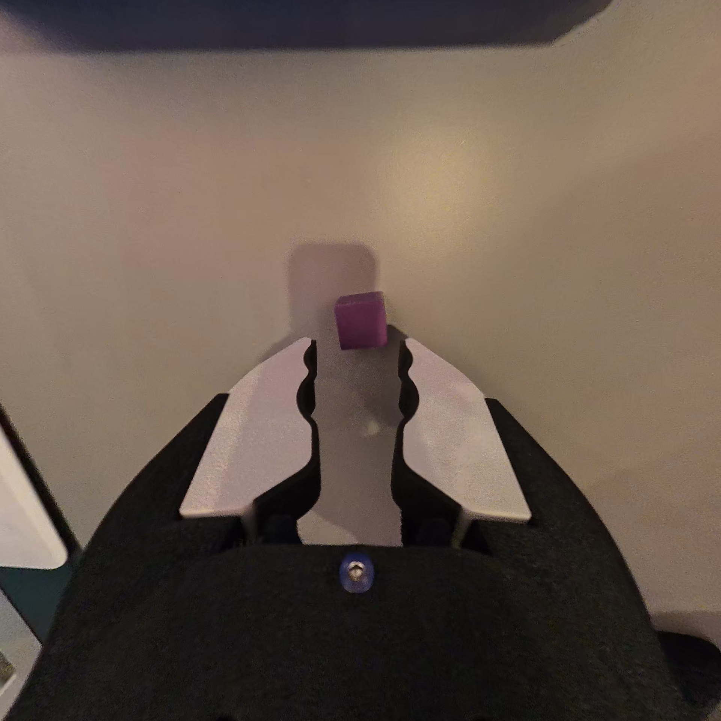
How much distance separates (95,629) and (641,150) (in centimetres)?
23.6

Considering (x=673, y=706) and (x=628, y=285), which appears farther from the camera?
(x=628, y=285)

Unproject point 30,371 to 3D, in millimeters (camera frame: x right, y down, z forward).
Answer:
(-227, 8, 208)

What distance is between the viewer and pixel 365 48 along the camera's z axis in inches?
5.19

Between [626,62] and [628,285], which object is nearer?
[626,62]

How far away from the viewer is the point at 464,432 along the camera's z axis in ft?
0.267

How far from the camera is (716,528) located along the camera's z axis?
8.44 inches

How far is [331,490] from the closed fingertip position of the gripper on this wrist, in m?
0.138

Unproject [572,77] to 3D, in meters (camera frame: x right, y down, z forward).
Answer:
(0.092, -0.122, 0.131)

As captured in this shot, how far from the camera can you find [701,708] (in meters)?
0.260

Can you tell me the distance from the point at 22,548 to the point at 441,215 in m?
0.443

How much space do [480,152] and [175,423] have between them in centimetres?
24.8

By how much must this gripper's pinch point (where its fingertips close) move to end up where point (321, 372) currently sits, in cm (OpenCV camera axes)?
(-2.4, 1.6, 4.9)

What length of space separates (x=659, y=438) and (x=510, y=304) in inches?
5.33

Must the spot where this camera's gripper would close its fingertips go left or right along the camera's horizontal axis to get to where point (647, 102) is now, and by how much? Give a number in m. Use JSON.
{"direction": "right", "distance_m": 0.126}

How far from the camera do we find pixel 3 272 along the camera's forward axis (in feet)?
0.599

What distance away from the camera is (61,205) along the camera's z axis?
0.166 m

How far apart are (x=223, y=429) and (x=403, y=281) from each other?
124 mm

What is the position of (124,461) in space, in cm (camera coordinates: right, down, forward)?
(-18.2, 7.8, 23.3)

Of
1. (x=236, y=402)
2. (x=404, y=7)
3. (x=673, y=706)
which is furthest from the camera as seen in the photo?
(x=404, y=7)

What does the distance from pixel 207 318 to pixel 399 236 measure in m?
0.123

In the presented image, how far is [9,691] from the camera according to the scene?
1.940 metres

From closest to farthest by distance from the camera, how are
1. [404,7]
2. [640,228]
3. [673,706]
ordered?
[673,706] < [404,7] < [640,228]

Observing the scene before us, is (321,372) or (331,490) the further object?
(331,490)

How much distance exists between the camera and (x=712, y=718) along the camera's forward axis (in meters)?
0.269

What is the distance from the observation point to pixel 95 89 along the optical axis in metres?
0.144

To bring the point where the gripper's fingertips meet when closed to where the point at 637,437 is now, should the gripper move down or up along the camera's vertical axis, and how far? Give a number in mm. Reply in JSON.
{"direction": "down", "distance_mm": 57}
